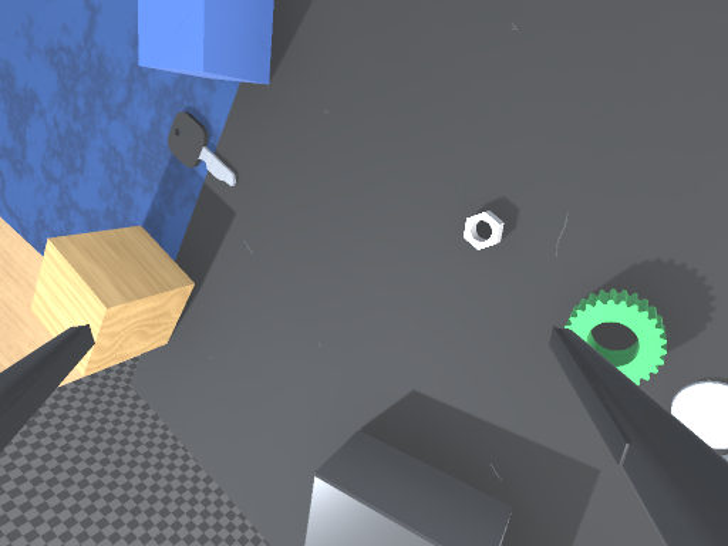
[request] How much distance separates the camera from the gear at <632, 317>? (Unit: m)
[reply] 0.15 m or so.
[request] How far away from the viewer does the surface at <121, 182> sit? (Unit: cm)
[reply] 29 cm, roughly.
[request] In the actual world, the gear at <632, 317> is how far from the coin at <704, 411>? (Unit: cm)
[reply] Around 4 cm.
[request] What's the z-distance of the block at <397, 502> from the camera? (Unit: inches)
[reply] Somewhere near 8 in.
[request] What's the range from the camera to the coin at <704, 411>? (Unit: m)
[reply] Roughly 0.16 m.
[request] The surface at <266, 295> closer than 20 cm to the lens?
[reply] Nope.
